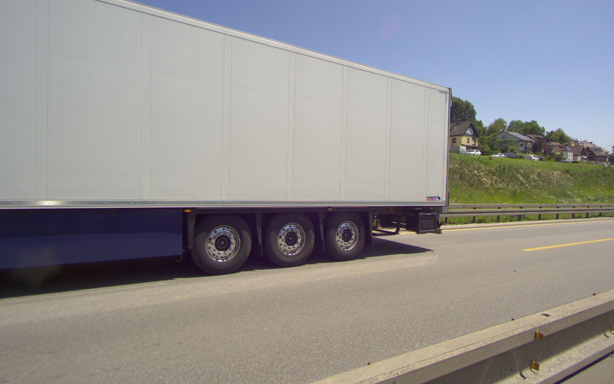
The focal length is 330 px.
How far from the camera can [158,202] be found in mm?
4997

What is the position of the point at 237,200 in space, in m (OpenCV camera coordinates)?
(-1.18, 0.14, 5.61)

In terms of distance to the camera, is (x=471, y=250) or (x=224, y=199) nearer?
(x=224, y=199)

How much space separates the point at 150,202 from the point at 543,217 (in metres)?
20.2

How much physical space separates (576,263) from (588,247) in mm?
2738

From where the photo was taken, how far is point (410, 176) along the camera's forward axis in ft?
25.0

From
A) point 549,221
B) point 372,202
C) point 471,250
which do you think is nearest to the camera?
point 372,202

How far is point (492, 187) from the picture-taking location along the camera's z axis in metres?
34.2

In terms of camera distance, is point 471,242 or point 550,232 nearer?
point 471,242

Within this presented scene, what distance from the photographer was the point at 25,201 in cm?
424

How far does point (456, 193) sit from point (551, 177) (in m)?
60.0

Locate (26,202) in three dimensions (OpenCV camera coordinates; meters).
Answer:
(-3.57, 0.13, 4.24)

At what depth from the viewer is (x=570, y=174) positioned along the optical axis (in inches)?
2425

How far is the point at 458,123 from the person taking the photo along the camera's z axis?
8.41m

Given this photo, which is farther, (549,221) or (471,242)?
(549,221)

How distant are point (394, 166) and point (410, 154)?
60 cm

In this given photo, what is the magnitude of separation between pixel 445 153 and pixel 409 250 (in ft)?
8.38

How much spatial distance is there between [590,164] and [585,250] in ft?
279

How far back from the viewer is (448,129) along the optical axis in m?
8.23

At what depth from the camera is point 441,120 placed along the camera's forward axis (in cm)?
807

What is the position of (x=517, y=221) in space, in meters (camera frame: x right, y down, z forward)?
(10.24, 1.35, 15.68)

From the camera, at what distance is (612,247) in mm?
8921

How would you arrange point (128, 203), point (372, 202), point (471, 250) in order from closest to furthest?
point (128, 203), point (372, 202), point (471, 250)
